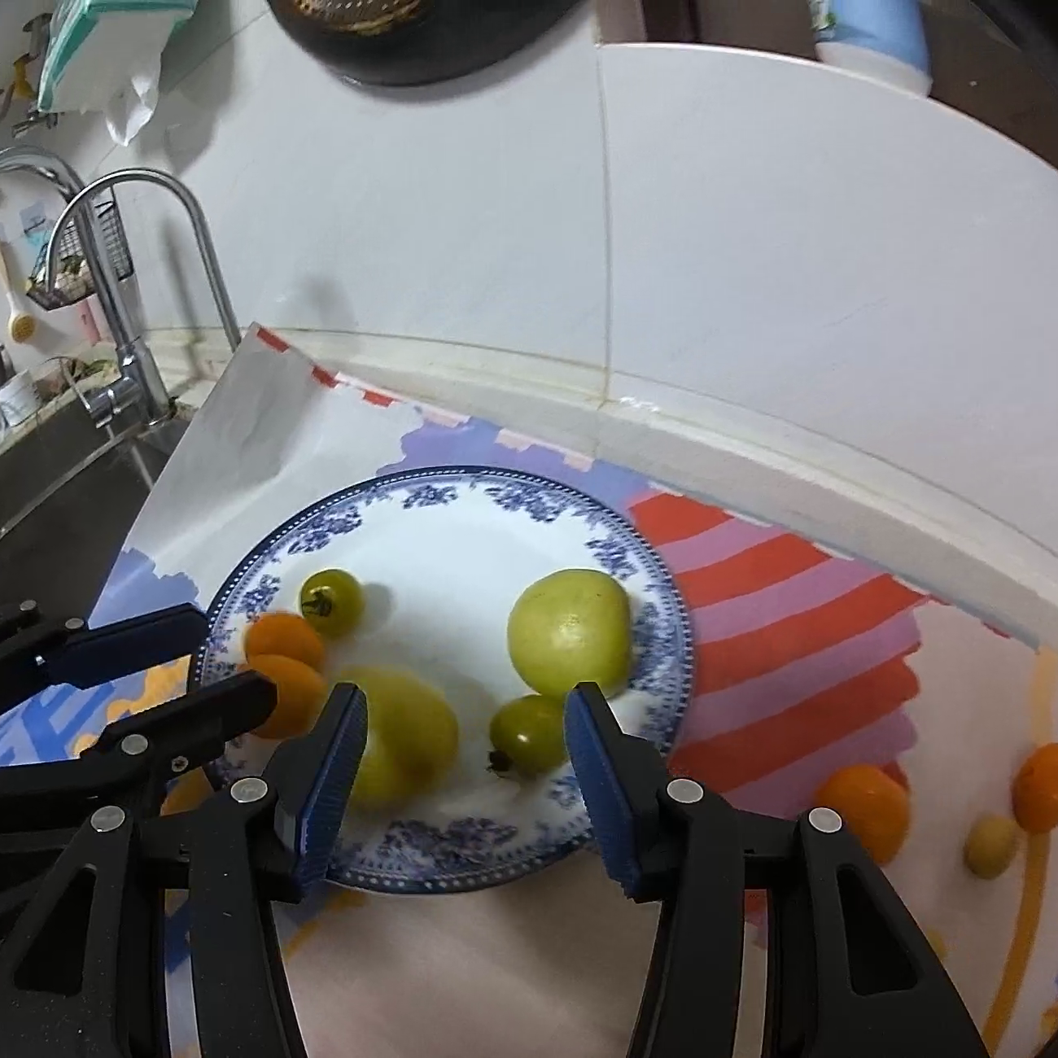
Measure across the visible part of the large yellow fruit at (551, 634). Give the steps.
Physical size ≈ 4.2 cm
Endpoints: (507, 636), (629, 632)
Size in the image = √((629 − 507)² + (636 − 632)²) = 122 px
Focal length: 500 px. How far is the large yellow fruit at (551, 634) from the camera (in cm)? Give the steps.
Distance from the camera = focal length × physical size ÷ size in the image = 500 × 4.2 ÷ 122 = 17.2 cm
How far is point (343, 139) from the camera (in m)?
0.232
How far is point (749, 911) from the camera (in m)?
0.117
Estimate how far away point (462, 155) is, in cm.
20.8
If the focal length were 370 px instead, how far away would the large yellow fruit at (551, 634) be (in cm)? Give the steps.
Distance from the camera = focal length × physical size ÷ size in the image = 370 × 4.2 ÷ 122 = 12.7 cm
